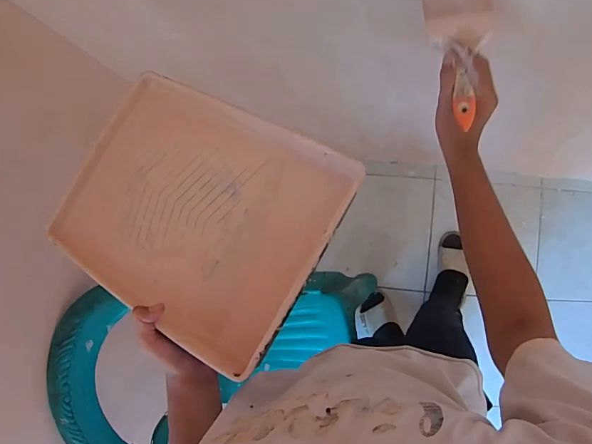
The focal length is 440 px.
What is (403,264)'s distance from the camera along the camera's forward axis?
147.0 cm

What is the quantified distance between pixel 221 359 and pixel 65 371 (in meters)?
0.520

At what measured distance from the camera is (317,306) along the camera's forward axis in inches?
42.62

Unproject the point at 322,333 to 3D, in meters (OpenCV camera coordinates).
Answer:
(0.066, 0.277, 1.070)

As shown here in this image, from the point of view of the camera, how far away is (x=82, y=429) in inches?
32.12

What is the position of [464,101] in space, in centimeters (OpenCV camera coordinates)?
(20.6, -14.6, 49.4)

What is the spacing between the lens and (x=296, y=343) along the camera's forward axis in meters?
1.064

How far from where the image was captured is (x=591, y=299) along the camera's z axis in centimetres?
123.0

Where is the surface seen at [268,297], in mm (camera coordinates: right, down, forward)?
(-33, 93, 529)

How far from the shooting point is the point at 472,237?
512 mm

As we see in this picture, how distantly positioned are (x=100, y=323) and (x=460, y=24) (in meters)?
0.898

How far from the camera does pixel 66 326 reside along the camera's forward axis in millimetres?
830

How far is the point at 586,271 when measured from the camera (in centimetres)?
125.0

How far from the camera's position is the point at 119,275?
0.530 metres
